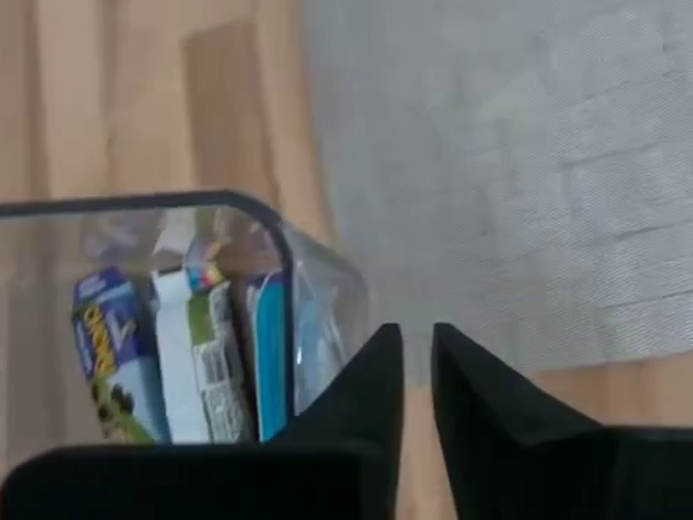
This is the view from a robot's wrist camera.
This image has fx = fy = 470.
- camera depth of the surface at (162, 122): 8.0 in
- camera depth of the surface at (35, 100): 9.1 in
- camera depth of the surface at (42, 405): 9.1 in
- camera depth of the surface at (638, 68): 5.7 in
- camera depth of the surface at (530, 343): 6.0 in
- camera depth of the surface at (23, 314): 9.4 in
